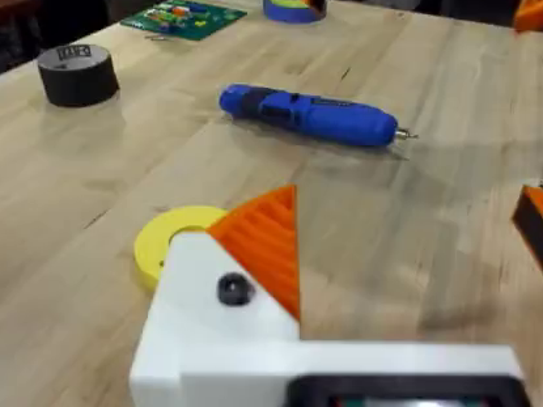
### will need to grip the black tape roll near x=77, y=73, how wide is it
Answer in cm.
Close to 8.5 cm.

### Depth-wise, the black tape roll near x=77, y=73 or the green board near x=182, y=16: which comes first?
Pretty sure it's the black tape roll.

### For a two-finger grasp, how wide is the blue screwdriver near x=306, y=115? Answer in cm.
About 4.5 cm.

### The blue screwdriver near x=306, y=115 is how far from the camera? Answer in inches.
The depth is 20.7 in.

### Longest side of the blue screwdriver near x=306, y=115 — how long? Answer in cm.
Somewhere around 22.5 cm.

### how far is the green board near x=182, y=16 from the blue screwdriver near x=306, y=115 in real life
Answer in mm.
Looks like 466 mm.

